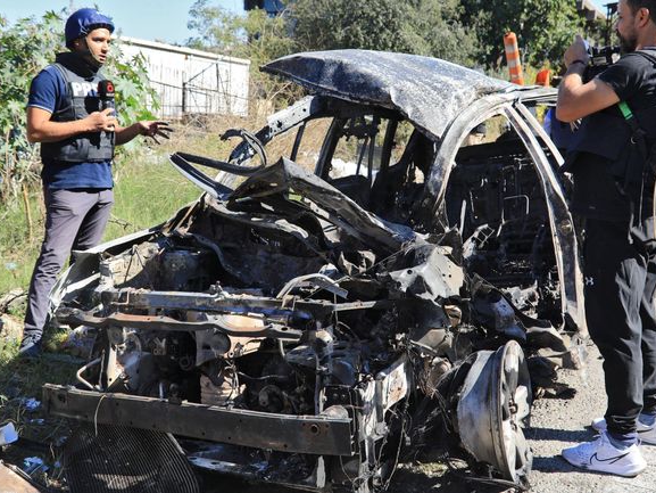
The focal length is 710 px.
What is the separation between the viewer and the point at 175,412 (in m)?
2.99

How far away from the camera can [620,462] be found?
346 cm

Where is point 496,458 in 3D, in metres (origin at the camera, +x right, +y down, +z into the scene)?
(0.72, 0.91, 3.03)

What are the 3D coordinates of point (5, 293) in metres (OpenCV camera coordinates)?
(-2.59, 0.37, 5.70)

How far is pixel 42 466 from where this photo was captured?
357cm

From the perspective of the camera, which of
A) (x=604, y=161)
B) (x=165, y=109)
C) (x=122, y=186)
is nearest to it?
(x=604, y=161)

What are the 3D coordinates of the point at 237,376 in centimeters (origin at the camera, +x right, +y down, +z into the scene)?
(-40, 57, 311)

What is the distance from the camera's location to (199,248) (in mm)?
3989

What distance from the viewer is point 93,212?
489 centimetres

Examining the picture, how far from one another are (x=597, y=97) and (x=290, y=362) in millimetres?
1804

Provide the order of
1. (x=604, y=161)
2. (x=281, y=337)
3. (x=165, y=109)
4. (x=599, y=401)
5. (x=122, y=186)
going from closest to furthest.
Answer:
(x=281, y=337) < (x=604, y=161) < (x=599, y=401) < (x=122, y=186) < (x=165, y=109)

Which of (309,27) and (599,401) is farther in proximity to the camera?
(309,27)

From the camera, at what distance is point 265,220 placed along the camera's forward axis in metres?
3.74

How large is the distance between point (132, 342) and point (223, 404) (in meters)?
0.60

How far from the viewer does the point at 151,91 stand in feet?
24.8

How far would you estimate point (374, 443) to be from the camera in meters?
2.91

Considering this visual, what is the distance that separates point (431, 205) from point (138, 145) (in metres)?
5.10

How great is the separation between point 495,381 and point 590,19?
23.7 meters

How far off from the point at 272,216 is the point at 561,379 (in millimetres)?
2254

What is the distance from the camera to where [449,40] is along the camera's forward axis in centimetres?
1643

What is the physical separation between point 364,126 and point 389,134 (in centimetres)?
35

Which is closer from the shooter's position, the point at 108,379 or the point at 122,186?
the point at 108,379

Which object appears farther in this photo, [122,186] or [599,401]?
[122,186]
